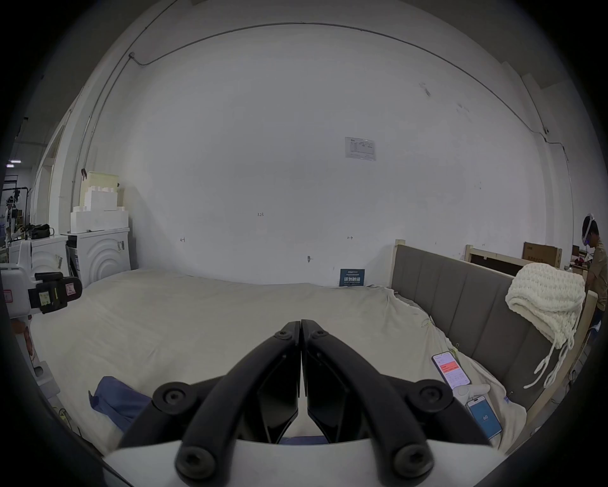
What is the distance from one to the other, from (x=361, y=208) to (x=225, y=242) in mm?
980

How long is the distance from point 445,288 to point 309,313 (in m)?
0.613

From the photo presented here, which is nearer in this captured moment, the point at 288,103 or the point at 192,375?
the point at 192,375

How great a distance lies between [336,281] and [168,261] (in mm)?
1372

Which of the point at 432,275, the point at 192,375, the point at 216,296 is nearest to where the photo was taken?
the point at 192,375

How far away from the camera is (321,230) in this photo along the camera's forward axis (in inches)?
47.18

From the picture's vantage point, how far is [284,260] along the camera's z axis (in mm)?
1220

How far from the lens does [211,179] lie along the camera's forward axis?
1155mm

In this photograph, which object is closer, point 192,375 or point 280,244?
point 192,375

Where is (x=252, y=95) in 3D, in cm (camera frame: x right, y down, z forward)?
(-40.9, -117.8, 107.0)

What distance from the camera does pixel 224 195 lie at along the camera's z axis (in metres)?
1.170

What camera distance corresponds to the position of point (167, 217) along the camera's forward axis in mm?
1186

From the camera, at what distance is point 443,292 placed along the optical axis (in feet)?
1.933

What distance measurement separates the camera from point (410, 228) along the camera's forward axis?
1.187 meters

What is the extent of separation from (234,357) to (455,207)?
178.1cm

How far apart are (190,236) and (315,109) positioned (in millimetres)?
1350

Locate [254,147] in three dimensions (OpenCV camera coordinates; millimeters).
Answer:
(-354, -681, 1130)

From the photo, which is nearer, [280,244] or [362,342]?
[362,342]

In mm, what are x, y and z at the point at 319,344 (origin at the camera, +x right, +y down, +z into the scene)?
(7, 47, 76)

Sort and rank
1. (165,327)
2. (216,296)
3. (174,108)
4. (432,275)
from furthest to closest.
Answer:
1. (174,108)
2. (216,296)
3. (432,275)
4. (165,327)

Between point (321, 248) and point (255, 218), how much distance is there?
0.495m

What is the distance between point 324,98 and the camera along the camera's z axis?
107.8cm

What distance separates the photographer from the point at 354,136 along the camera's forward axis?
1.117m
